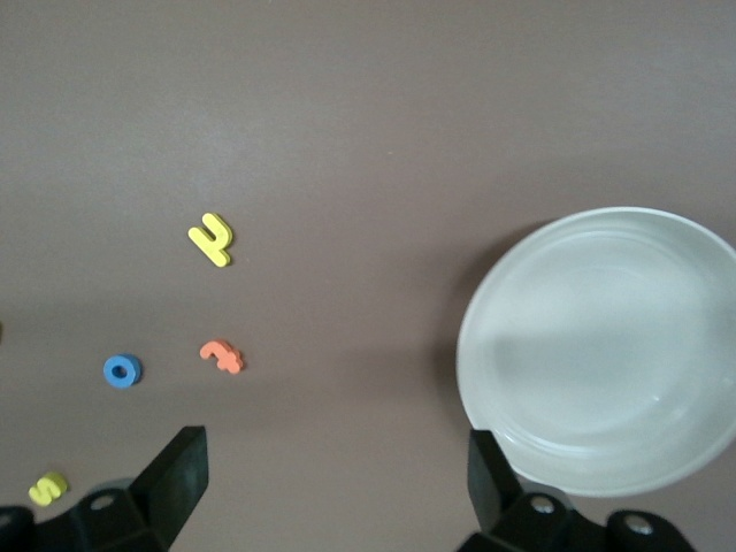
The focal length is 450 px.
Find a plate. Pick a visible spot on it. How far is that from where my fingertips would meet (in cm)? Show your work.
Where the fingertips would meet: pixel (341, 439), depth ≈ 16.4 cm
Plate: pixel (596, 344), depth ≈ 30.9 cm
Ahead = object depth − fingertip depth = 30.9 − 16.4 = 14.5 cm
Right of the fingertips ≈ 16.8 cm
Down from the fingertips ≈ -1.3 cm
Straight-line distance = √(ahead² + right² + down²) = √(14.5² + 16.8² + (-1.3)²) = 22.2 cm
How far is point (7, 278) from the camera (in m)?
0.329
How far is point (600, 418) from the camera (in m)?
0.319
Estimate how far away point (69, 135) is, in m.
0.307
